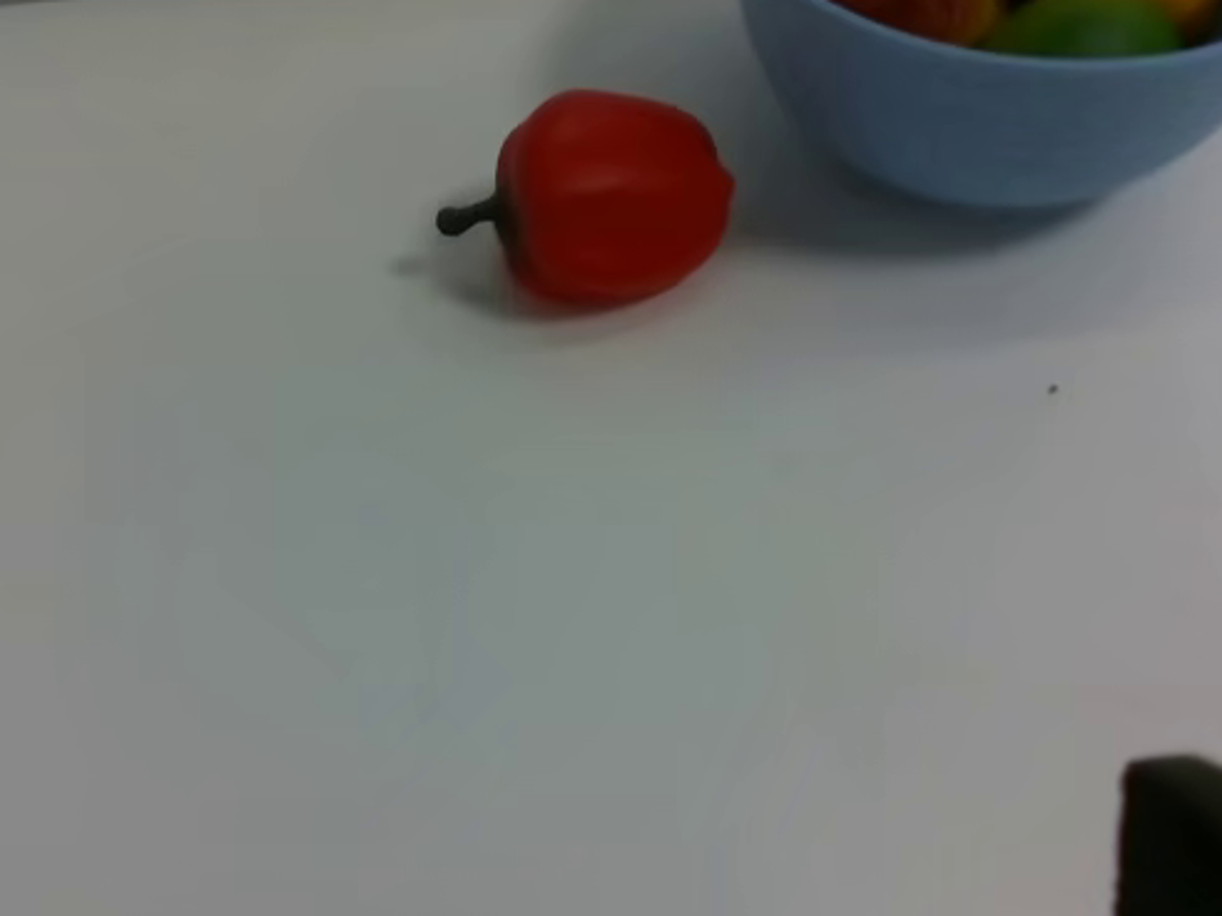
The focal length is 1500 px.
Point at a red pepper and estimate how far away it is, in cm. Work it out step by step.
Location: (611, 192)
Edges: (524, 290), (684, 112)
Size in pixels = √((684 − 524)² + (290 − 112)²) = 239 px
True size ≈ 7.8 cm
Distance from the camera = focal length × true size ÷ size in pixels = 1500 × 7.8 ÷ 239 = 49.0 cm
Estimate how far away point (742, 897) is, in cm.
37.5
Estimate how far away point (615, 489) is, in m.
0.460
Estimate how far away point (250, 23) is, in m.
0.619
